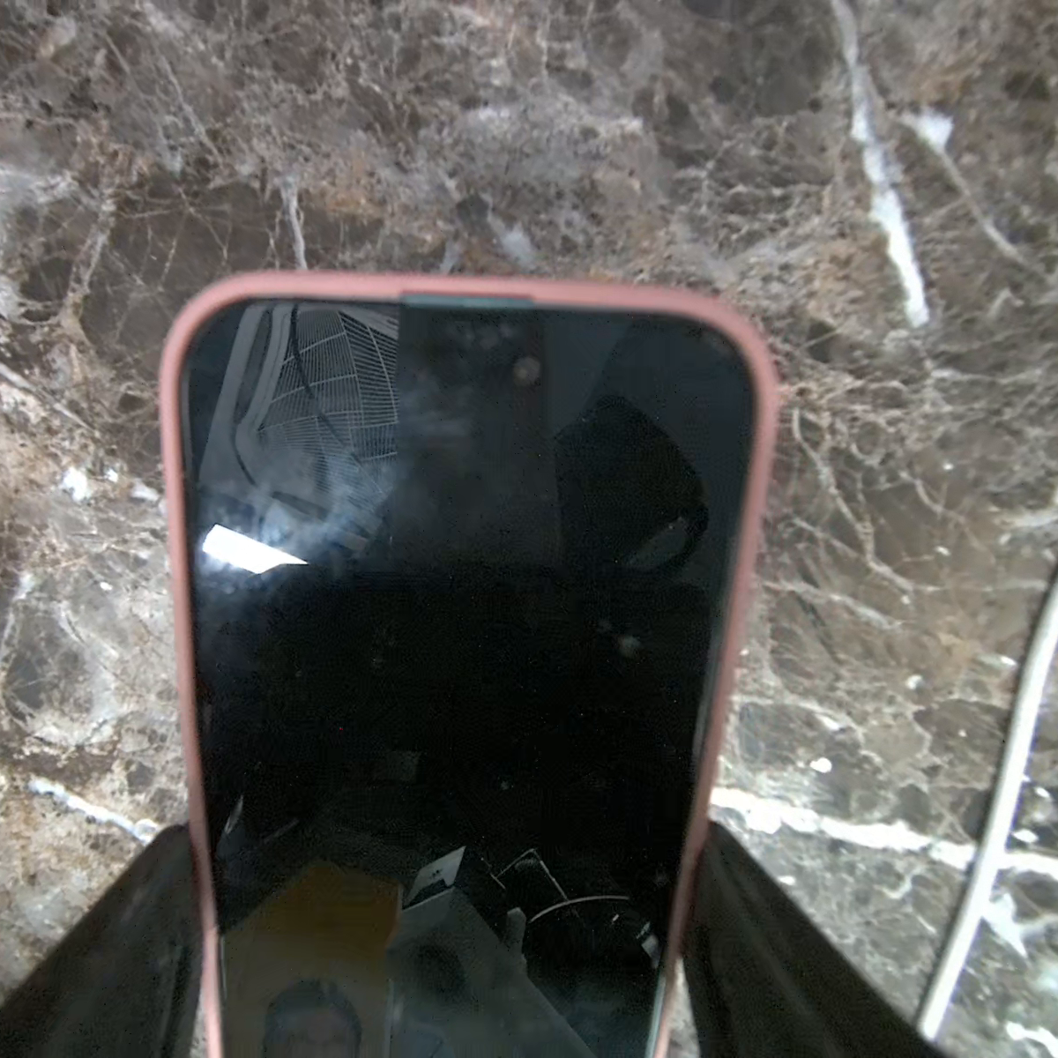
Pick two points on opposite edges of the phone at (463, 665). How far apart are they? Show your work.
Actual span ~ 8.1 cm
Edges: (180, 665), (735, 665)
Span in the image = 735 - 180 = 555 px
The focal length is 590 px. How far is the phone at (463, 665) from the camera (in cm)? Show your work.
Depth = focal length * actual span / span in the image = 590 * 8.1 / 555 = 8.6 cm
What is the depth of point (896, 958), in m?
0.160
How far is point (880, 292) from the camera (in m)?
0.143
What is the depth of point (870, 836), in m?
0.157
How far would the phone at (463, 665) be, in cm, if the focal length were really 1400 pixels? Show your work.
Depth = focal length * actual span / span in the image = 1400 * 8.1 / 555 = 20.4 cm
